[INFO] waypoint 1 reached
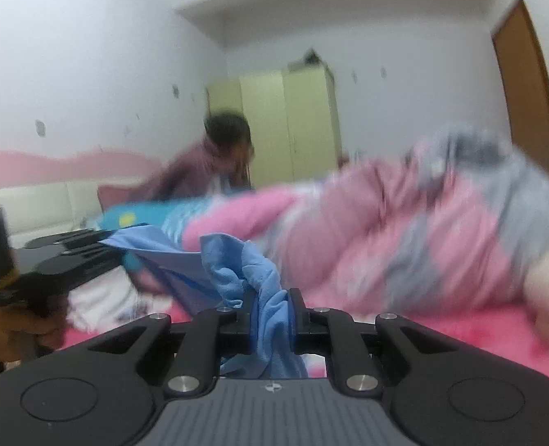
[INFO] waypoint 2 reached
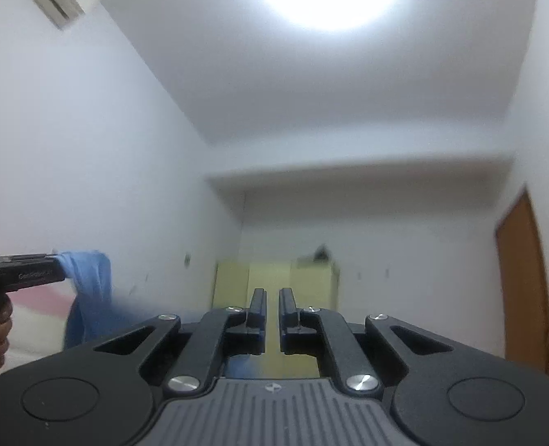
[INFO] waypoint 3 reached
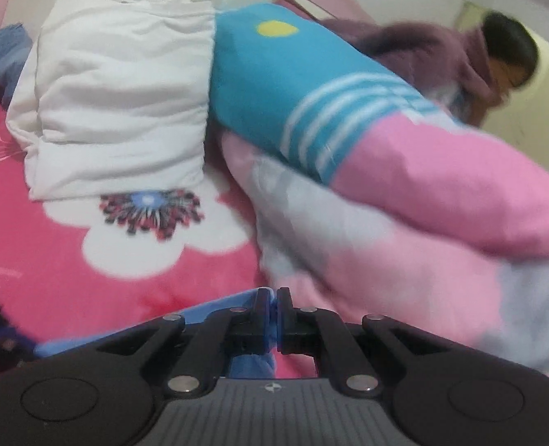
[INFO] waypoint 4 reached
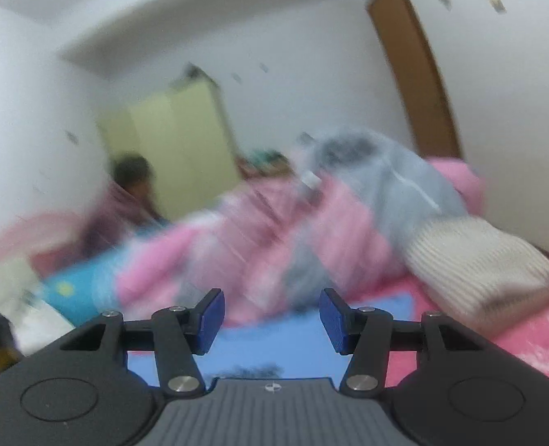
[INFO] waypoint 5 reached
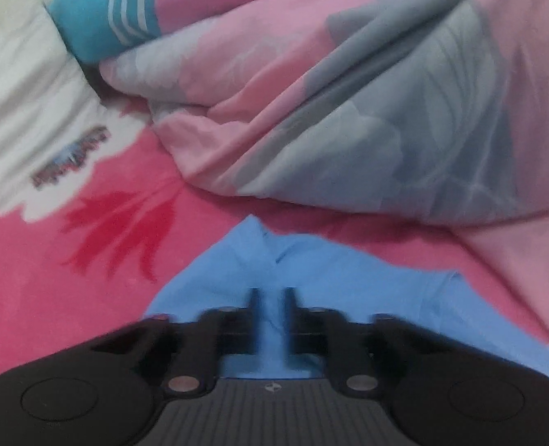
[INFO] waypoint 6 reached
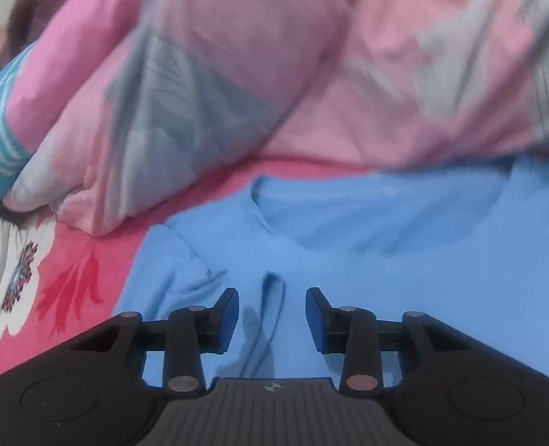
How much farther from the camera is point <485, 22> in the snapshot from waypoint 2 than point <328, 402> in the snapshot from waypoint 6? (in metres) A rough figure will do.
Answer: 1.1 m.
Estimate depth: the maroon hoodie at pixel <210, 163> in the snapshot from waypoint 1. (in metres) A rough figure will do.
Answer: About 1.2 m.
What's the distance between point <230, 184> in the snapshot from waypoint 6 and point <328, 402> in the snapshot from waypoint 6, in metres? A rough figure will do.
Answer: About 0.2 m.
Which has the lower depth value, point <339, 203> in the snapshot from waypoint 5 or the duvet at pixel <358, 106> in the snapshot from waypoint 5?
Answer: The duvet at pixel <358, 106> in the snapshot from waypoint 5.
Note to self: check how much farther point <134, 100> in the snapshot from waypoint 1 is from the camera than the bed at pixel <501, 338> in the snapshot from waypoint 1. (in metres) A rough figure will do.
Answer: About 1.3 m.
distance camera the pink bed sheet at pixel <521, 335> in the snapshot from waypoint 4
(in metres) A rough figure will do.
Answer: About 0.4 m.
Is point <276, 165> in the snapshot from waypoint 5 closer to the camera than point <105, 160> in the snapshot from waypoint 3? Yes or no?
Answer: Yes.
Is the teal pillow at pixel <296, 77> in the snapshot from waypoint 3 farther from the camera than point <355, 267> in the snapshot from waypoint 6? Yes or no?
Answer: Yes.
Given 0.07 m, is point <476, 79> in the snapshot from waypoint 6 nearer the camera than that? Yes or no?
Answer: No.
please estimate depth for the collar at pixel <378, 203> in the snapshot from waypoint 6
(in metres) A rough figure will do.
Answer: About 0.2 m.
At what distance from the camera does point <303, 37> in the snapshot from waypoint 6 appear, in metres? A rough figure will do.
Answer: About 0.2 m.
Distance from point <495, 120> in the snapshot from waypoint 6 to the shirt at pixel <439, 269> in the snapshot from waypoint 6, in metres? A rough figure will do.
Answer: About 0.1 m.
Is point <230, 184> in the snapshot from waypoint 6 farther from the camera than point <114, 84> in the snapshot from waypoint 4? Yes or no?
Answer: No.
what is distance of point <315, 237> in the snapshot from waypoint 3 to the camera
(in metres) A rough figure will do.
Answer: About 0.3 m.
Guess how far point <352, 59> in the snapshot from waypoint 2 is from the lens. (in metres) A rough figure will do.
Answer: About 1.7 m.
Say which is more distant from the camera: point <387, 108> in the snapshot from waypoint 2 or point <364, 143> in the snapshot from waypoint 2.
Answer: Point <364, 143> in the snapshot from waypoint 2.
